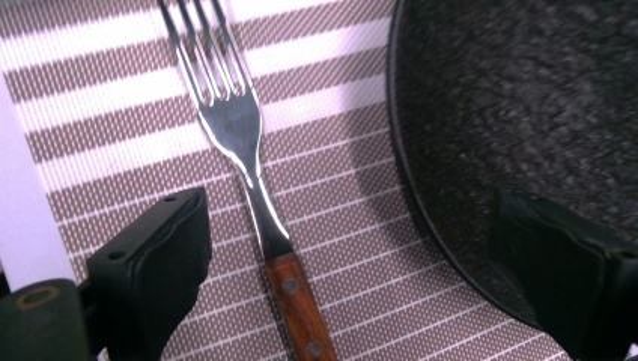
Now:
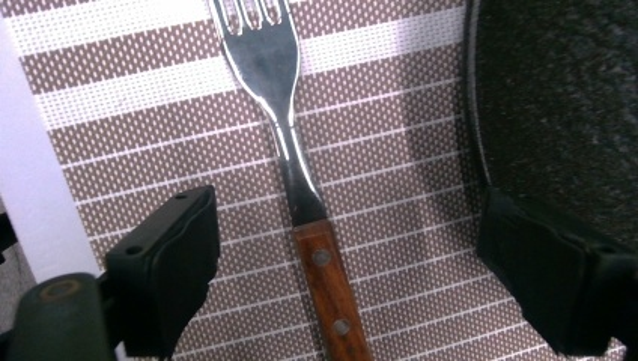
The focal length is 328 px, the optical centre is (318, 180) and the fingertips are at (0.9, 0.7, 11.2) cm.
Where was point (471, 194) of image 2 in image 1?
[417, 221]
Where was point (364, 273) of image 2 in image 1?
[332, 299]
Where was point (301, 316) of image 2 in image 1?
[278, 345]
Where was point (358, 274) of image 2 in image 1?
[327, 300]
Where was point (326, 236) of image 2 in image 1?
[293, 266]
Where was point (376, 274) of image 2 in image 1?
[343, 299]
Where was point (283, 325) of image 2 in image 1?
[262, 355]
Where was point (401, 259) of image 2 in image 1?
[363, 283]
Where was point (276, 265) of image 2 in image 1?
[252, 298]
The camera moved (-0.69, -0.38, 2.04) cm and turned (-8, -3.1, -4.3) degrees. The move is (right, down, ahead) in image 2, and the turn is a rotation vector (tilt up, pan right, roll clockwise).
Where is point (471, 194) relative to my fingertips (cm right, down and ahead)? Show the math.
In image 1: (417, 221)
Lens distortion: small
Without the rotation = (417, 221) rotated by (8, 3.1, 4.3) degrees = (434, 183)
Disparity in x = 434 − 471 = -37 px
Pixels from centre = 434 − 318 = 116 px
Depth = (focal length × move right − pixels from centre × move ahead) / disparity = (328 × (-0.69) − 116 × 2.04) / (-37) = (-226.32 − 236.64) / (-37) = -462.96 / (-37) = 12.5 cm
Right of the camera = (x − centre x) × depth / focal length = (471 − 318) × 12.5 / 328 = 5.8 cm
Down from the camera = (y − centre y) × depth / focal length = (194 − 180) × 12.5 / 328 = 0.5 cm
Offset = (right, down, depth) − fingertips = (5.8, 0.5, 12.5) − (0.9, 0.7, 11.2) = (4.9, -0.2, 1.3) cm
Between the fingers? maybe
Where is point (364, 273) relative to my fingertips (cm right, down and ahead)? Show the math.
In image 1: (332, 299)
Lens distortion: small
Without the rotation = (332, 299) rotated by (8, 3.1, 4.3) degrees = (342, 251)
Disparity in x = 342 − 364 = -22 px
Pixels from centre = 342 − 318 = 24 px
Depth = (focal length × move right − pixels from centre × move ahead) / disparity = (328 × (-0.69) − 24 × 2.04) / (-22) = (-226.32 − 48.96) / (-22) = -275.28 / (-22) = 12.5 cm
Right of the camera = (x − centre x) × depth / focal length = (364 − 318) × 12.5 / 328 = 1.8 cm
Down from the camera = (y − centre y) × depth / focal length = (273 − 180) × 12.5 / 328 = 3.5 cm
Offset = (right, down, depth) − fingertips = (1.8, 3.5, 12.5) − (0.9, 0.7, 11.2) = (0.9, 2.8, 1.3) cm
Between the fingers? no
